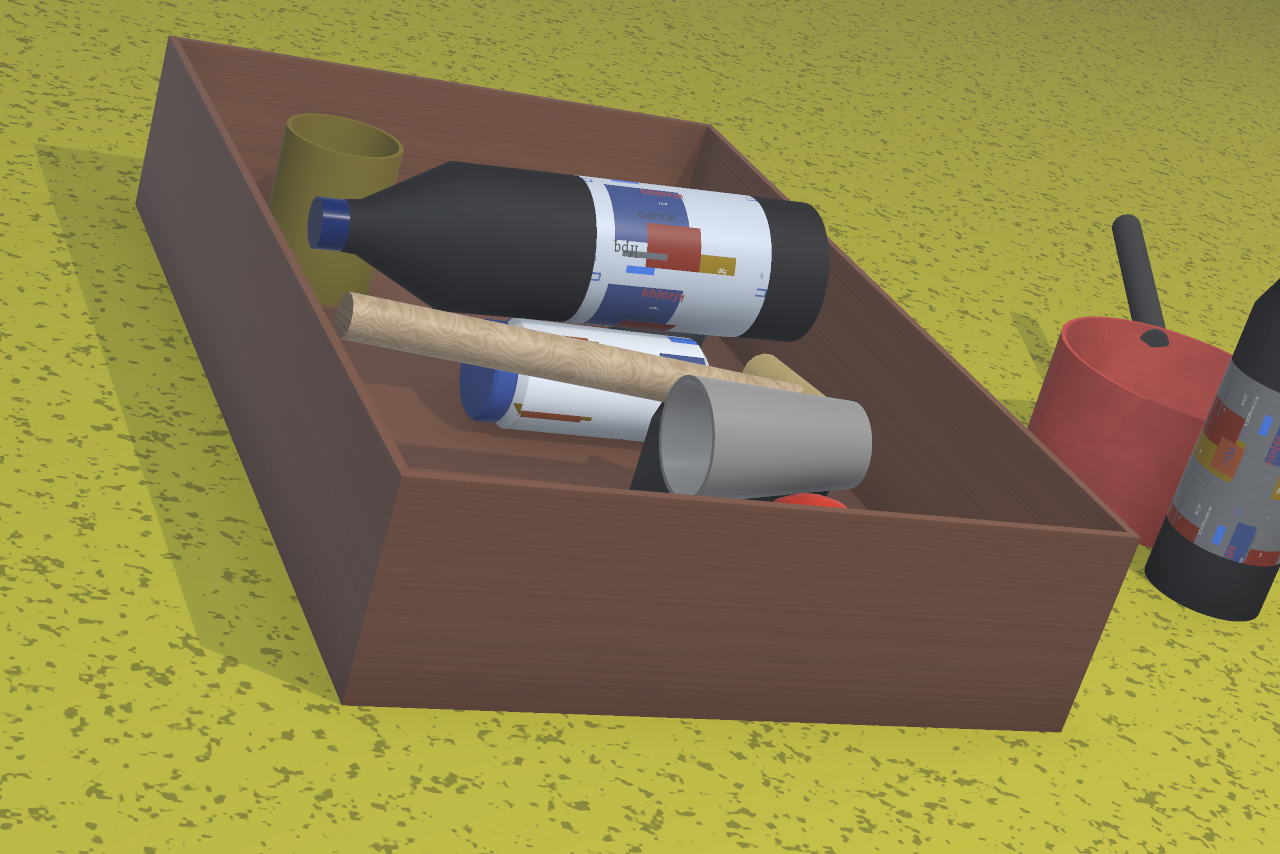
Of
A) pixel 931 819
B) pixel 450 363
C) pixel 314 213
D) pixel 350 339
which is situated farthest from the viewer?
pixel 450 363

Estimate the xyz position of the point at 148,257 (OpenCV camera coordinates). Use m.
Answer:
(-0.315, -0.109, 1.439)

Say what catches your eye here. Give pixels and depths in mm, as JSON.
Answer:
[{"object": "hammer", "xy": [538, 350], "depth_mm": 1205}, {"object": "bottle", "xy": [588, 250], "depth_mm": 1303}]

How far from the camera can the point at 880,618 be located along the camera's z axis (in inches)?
43.85

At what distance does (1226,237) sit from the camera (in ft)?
7.40

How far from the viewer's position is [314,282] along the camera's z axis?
4.699 ft

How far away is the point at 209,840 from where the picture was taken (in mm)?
908

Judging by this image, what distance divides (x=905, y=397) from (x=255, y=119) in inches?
19.12

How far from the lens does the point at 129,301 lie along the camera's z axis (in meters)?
1.37

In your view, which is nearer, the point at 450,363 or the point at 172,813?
the point at 172,813

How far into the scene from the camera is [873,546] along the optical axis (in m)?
1.09

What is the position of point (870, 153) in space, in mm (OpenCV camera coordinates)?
(222, -264, 2167)

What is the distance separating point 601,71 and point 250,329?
100.1 cm

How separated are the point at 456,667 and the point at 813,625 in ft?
0.60

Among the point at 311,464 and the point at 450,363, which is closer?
the point at 311,464

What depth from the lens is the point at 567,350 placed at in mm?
1214

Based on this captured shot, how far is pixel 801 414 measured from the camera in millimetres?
1181

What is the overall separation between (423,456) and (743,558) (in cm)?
27.7
